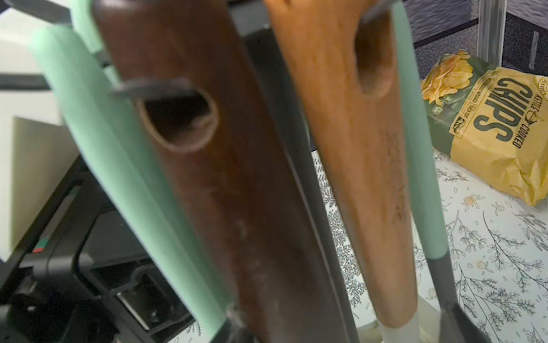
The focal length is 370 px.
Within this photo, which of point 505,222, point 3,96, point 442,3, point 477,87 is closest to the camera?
point 3,96

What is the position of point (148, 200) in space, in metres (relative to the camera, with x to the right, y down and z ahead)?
(-0.023, 0.005, 0.078)

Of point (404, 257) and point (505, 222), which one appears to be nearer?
point (404, 257)

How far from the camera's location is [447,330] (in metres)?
0.084

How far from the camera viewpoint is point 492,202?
18.77 inches

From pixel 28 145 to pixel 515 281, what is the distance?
0.462m

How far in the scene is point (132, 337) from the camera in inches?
7.29

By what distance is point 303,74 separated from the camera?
62 millimetres

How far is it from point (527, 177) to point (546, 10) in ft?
0.919

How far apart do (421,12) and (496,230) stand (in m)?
0.367

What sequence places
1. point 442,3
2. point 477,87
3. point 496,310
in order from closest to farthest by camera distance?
point 496,310 → point 477,87 → point 442,3

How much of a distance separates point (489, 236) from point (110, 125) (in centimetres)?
49.3

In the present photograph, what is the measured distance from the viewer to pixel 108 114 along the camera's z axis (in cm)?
7.1

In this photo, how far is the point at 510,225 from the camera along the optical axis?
0.448 m

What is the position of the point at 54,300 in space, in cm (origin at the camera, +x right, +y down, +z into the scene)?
(-7.7, 4.2, 16.0)

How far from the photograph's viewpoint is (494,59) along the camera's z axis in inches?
26.05

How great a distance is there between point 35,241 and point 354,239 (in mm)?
129

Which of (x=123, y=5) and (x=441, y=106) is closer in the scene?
(x=123, y=5)

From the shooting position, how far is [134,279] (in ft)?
0.518

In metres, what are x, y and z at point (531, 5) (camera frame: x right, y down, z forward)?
(0.439, -0.260, 0.536)

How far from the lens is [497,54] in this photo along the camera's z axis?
2.155 ft

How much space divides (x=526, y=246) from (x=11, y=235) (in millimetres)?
488
